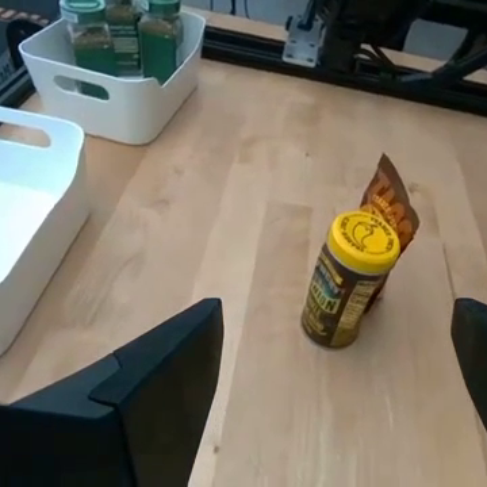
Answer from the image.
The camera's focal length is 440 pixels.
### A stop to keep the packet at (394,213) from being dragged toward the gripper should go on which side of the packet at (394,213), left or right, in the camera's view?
left

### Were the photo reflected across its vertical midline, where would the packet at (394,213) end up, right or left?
left

